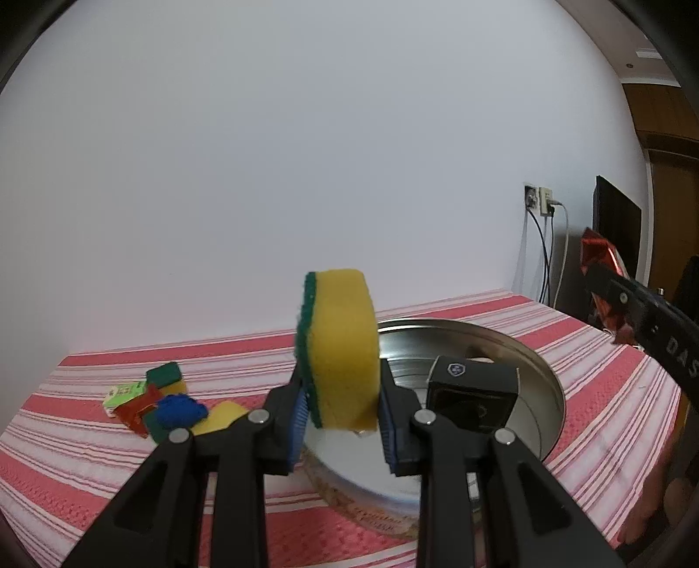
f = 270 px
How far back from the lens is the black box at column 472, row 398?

208 mm

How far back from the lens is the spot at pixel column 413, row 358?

341 mm

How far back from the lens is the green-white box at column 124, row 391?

252 mm

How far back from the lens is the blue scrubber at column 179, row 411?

203 mm

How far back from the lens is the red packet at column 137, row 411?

222 mm

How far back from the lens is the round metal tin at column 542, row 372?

219 mm

